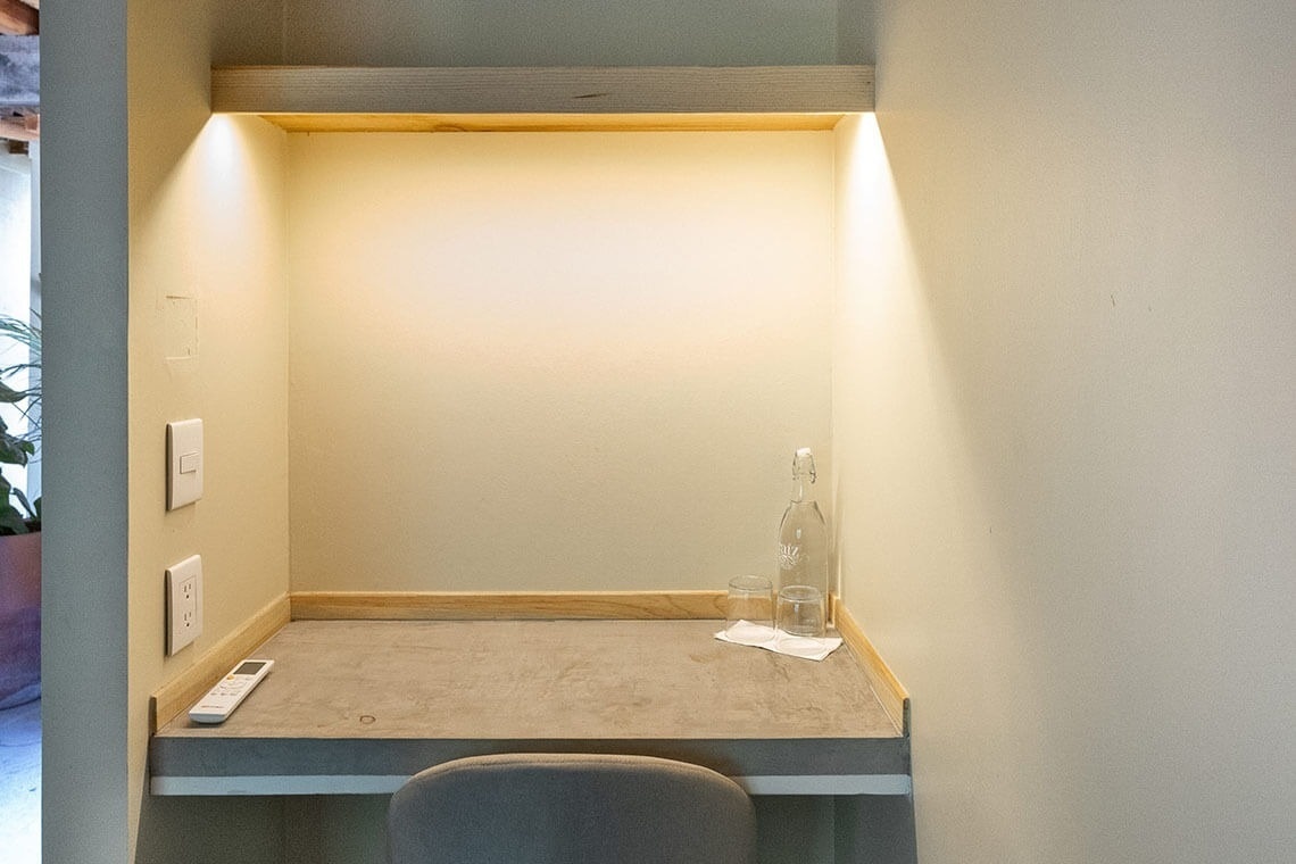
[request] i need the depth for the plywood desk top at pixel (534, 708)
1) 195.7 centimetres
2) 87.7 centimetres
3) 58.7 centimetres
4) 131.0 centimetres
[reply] 1) 195.7 centimetres
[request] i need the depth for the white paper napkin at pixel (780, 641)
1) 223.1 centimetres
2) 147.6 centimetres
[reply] 1) 223.1 centimetres
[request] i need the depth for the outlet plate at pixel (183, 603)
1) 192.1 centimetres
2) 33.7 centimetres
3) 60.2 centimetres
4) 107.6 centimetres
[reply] 1) 192.1 centimetres
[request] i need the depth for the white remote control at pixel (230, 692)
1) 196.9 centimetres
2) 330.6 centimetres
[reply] 1) 196.9 centimetres
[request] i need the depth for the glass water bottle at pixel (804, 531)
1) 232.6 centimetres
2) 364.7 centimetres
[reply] 1) 232.6 centimetres
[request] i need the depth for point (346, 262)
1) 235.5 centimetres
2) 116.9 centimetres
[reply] 1) 235.5 centimetres
